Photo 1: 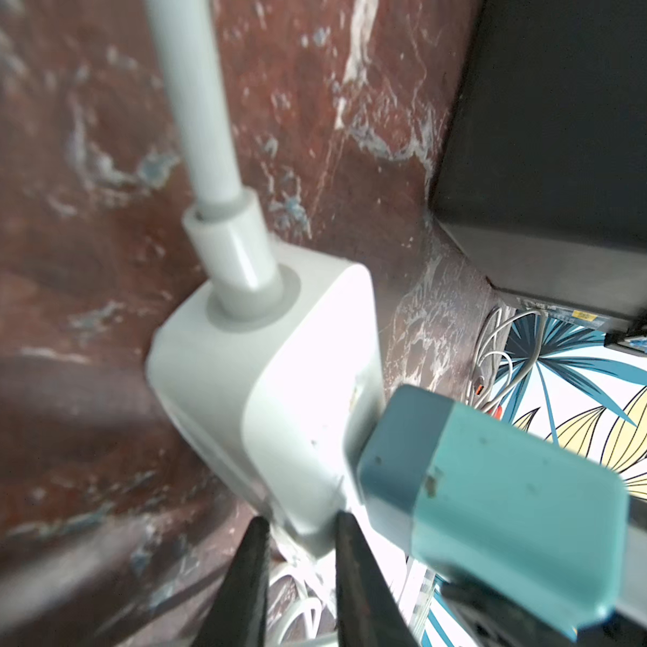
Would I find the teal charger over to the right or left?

Right.

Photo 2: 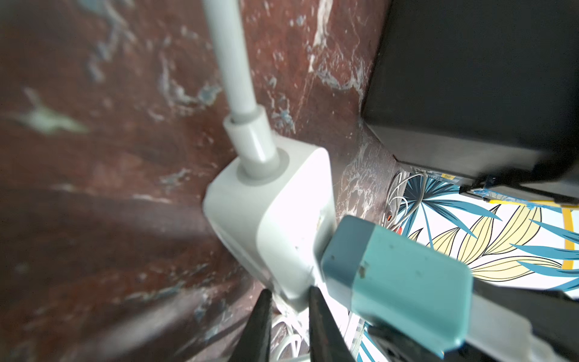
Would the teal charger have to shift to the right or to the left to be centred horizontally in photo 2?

Left.

